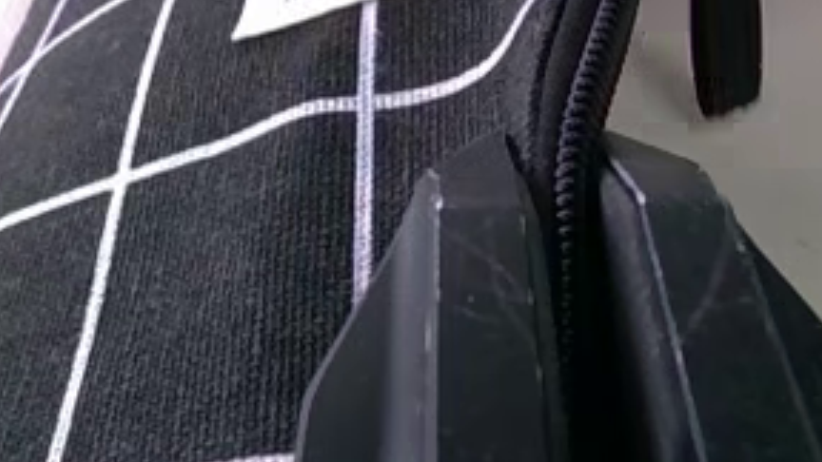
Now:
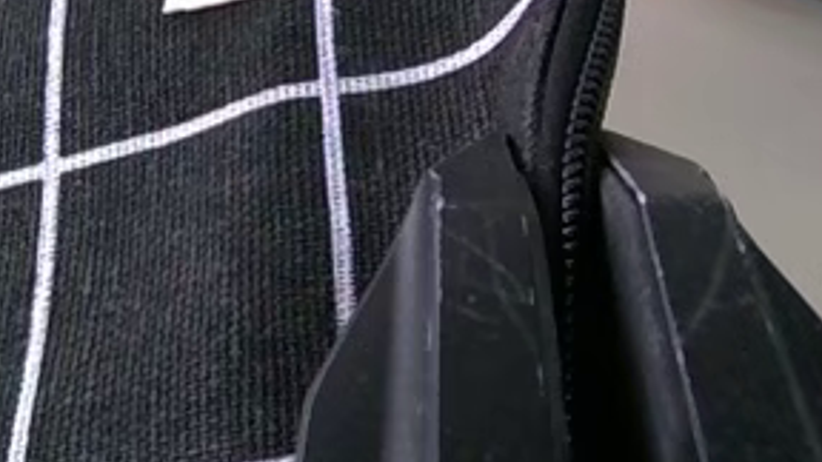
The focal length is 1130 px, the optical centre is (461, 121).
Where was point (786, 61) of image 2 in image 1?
out of view
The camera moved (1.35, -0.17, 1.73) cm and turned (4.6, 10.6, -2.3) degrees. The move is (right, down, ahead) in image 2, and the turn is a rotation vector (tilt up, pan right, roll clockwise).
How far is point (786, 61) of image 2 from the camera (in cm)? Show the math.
Match in image 1: out of view, so can't triangulate
Estimated depth ≈ 24.1 cm
